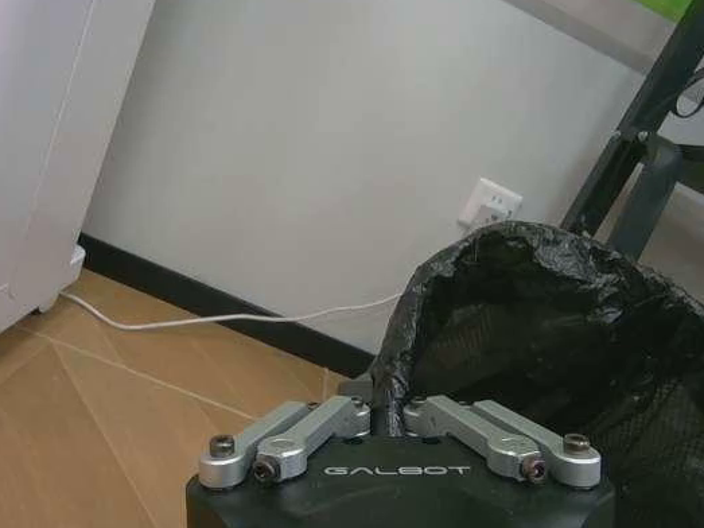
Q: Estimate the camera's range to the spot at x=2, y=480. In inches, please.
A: 19.6
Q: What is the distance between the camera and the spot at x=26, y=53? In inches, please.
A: 16.7
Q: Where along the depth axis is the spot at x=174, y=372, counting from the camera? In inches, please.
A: 30.4
